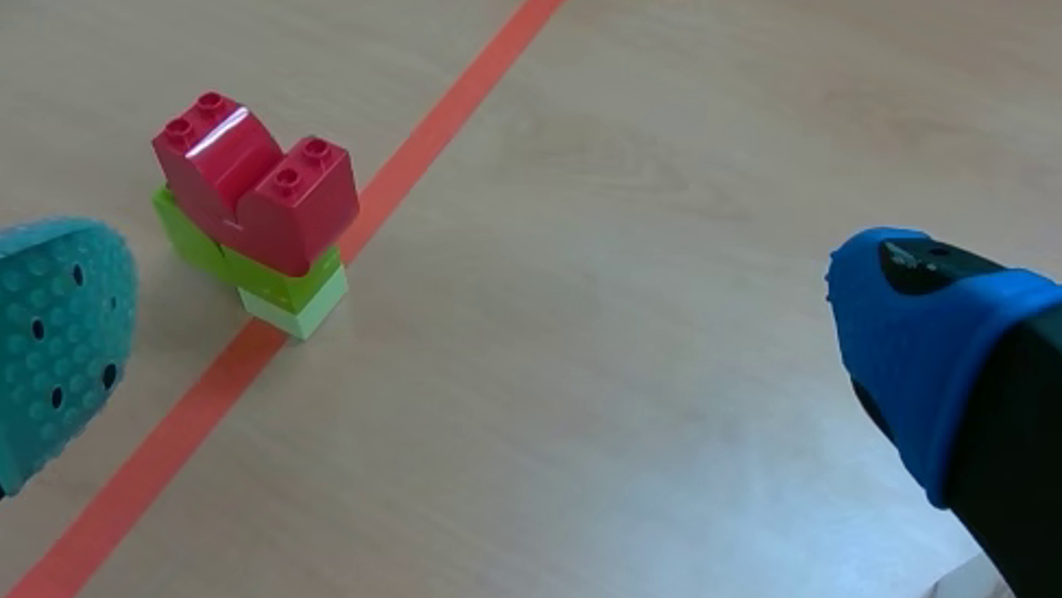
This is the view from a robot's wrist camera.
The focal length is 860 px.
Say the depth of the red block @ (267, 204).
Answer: 29.1 centimetres, roughly.
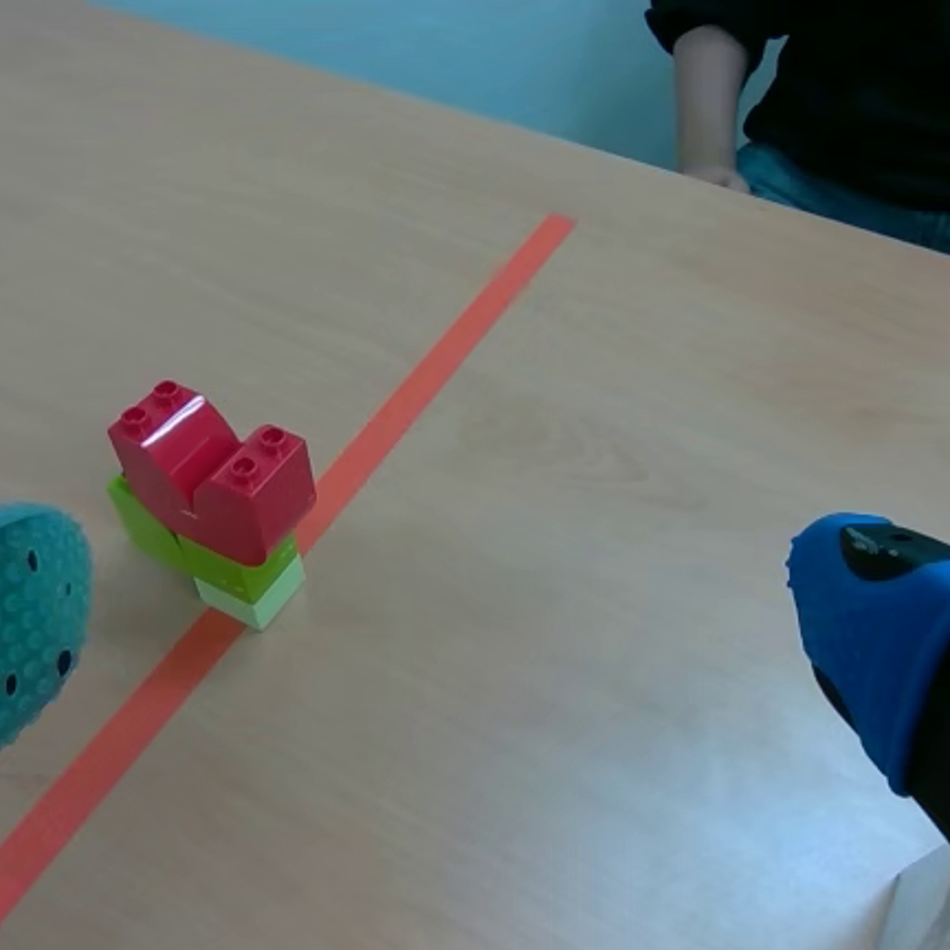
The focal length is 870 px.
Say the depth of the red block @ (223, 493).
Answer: 29.2 centimetres, roughly.
